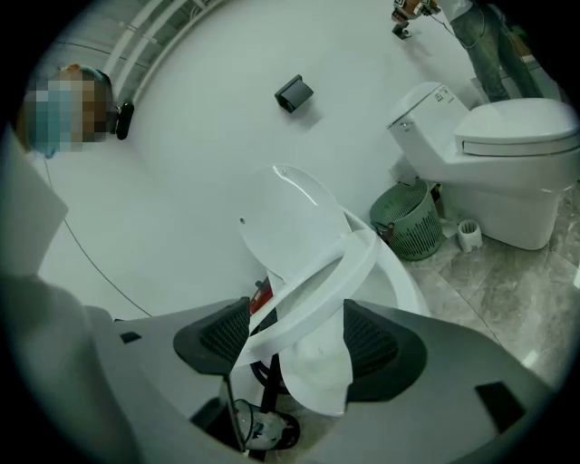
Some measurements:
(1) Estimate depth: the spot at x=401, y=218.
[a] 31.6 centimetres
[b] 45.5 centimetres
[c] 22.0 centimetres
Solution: [b] 45.5 centimetres
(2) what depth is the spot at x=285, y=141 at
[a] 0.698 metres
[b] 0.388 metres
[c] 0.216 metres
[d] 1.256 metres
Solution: [a] 0.698 metres
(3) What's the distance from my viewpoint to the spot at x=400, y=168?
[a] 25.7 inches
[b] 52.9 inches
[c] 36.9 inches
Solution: [a] 25.7 inches
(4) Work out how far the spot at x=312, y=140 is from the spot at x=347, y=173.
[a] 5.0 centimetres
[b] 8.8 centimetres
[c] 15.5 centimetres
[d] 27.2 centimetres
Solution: [d] 27.2 centimetres
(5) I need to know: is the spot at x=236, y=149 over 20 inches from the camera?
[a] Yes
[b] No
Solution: [a] Yes
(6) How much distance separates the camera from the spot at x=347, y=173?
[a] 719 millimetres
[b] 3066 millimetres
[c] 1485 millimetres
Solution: [a] 719 millimetres
